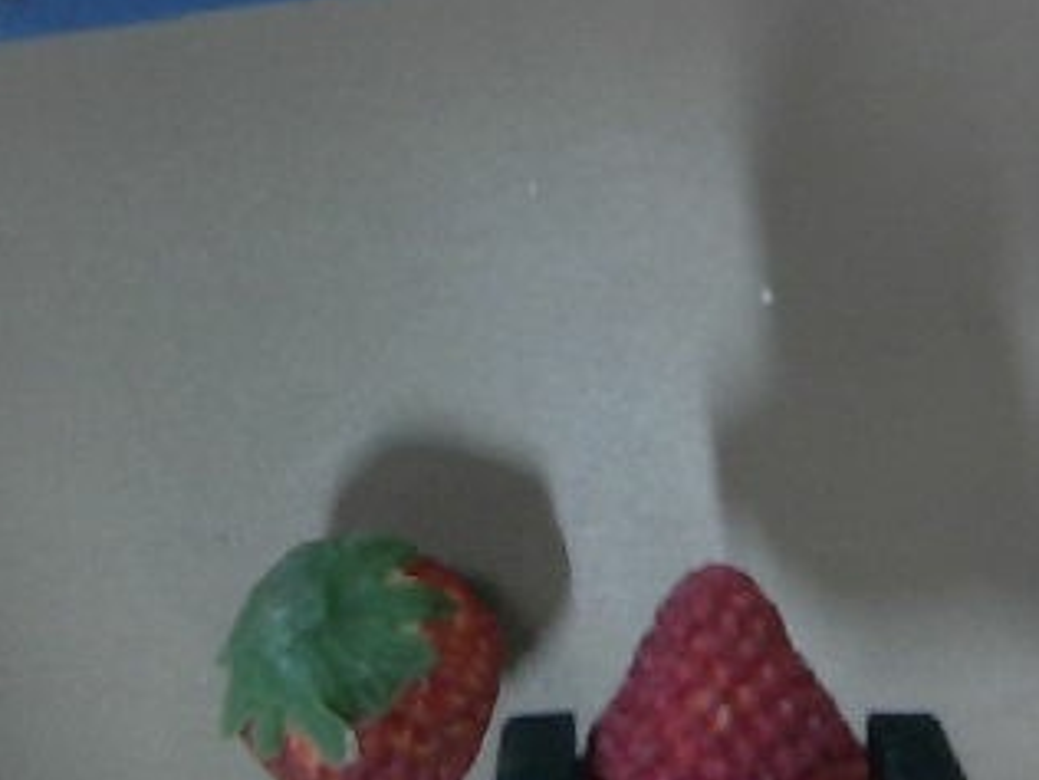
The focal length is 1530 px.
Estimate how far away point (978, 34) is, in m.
0.157
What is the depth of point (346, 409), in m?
0.189
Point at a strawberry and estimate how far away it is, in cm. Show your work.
Position in the image: (363, 653)
Edge pixels: (263, 578), (465, 771)
Apparent size = sqrt((465 - 263)^2 + (771 - 578)^2) = 279 px
Actual size: about 3.2 cm
Depth = focal length * actual size / apparent size = 1530 * 3.2 / 279 = 17.5 cm
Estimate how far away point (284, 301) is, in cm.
18.7
